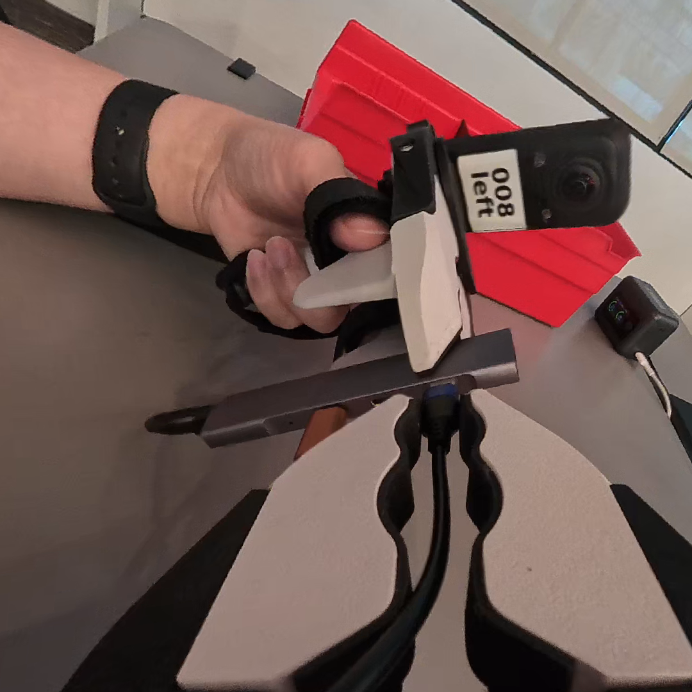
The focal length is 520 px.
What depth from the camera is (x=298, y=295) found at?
0.639ft

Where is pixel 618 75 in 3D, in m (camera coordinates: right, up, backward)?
(1.376, 1.322, -2.594)

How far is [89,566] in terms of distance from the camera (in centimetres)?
19.0

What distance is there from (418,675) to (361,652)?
0.164m

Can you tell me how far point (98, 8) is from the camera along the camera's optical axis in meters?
2.329

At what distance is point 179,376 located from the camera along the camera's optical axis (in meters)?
0.272

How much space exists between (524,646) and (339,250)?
171 mm

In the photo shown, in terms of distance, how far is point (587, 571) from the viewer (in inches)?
2.69

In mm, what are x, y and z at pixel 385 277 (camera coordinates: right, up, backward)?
(15, 21, -176)

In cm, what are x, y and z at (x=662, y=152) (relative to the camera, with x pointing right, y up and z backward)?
(174.7, 105.0, -274.3)

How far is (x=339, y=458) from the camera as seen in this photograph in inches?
4.07

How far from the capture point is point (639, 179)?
109.50 inches

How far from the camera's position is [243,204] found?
0.267m

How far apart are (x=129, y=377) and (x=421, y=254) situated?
0.158 m

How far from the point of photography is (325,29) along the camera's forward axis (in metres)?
2.588
